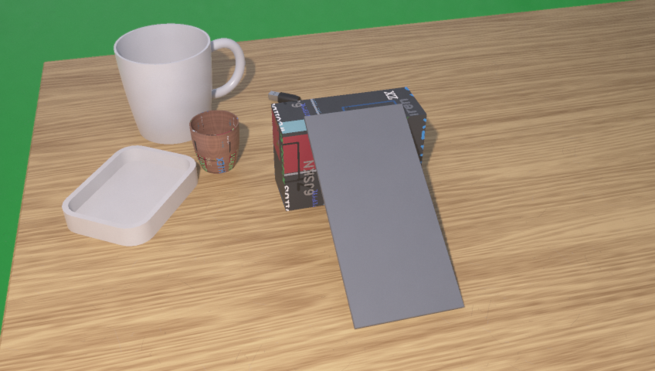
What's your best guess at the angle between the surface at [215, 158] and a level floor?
82 degrees

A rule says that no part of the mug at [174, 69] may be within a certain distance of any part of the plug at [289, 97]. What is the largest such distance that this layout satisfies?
36 millimetres

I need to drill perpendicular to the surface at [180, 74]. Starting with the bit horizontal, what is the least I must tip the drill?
2 degrees

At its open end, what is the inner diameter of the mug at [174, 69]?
87 millimetres

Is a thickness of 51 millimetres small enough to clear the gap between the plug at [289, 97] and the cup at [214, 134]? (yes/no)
yes

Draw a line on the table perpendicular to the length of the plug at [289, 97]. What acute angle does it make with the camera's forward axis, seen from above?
21 degrees

